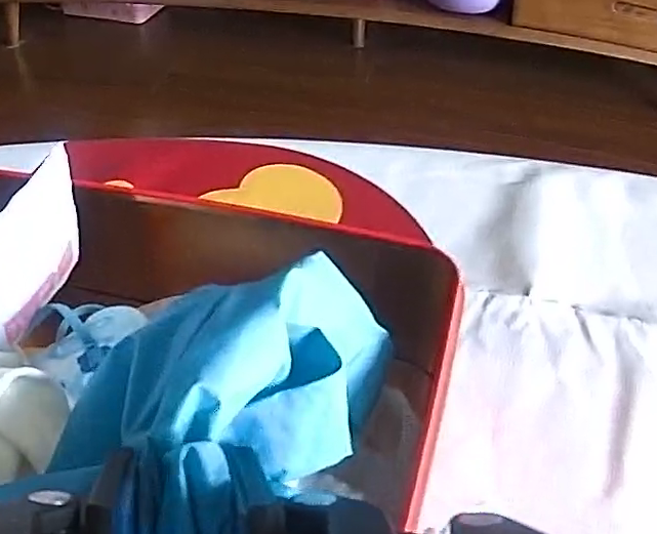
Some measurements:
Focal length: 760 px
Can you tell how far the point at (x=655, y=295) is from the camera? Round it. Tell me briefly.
The depth is 31 centimetres.

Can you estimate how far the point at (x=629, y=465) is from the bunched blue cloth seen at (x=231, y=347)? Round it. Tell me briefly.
Straight line: 16 centimetres.

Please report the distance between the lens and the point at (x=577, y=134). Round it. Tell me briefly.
I'd say 136 centimetres.

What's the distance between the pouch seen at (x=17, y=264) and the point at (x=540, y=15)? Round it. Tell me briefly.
Best guess: 131 centimetres.

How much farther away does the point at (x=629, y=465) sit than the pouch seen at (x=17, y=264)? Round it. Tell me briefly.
Around 5 centimetres, I think.

